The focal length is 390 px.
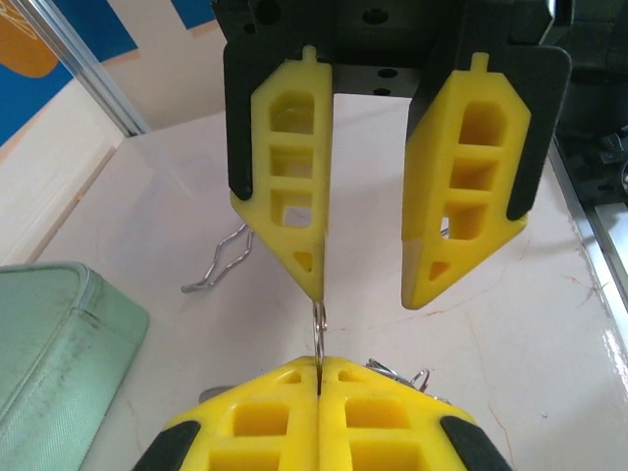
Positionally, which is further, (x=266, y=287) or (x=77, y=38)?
(x=77, y=38)

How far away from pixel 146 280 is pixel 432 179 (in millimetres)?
442

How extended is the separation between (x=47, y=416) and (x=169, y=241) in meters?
0.238

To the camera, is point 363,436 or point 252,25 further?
point 252,25

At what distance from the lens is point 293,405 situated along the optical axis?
7.0 cm

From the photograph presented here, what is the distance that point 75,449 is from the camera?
0.322m

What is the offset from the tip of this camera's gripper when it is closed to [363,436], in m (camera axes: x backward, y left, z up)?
(0.033, -0.006, 0.003)

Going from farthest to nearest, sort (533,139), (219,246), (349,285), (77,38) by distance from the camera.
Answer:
(77,38) > (219,246) > (349,285) > (533,139)

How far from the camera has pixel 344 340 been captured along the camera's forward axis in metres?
0.323

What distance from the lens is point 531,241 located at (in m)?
0.321

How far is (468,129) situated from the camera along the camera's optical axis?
98 millimetres

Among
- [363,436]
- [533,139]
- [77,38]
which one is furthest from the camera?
[77,38]

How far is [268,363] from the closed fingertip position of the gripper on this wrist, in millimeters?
255

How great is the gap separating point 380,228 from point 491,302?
130mm

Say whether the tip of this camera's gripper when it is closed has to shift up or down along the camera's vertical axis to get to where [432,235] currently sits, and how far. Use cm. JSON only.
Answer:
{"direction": "up", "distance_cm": 3.5}

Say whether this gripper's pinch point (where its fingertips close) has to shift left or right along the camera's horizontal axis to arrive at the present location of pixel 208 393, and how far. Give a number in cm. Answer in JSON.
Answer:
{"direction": "left", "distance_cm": 9.4}

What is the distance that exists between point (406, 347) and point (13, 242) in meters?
0.626

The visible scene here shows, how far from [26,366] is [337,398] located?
342 mm

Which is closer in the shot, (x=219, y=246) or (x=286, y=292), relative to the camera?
(x=286, y=292)

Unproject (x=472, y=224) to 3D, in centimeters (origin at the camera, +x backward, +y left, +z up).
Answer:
(-10.2, -4.2, 0.3)

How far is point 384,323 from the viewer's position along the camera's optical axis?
320 millimetres

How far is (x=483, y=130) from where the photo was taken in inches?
3.78

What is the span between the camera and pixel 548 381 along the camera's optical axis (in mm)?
252

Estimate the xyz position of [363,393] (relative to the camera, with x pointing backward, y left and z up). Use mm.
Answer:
(-73, -9, -30)

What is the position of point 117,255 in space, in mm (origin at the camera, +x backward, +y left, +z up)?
(-521, 268, -28)

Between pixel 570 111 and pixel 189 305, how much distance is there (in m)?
0.415

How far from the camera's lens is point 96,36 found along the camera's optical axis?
28.10 inches
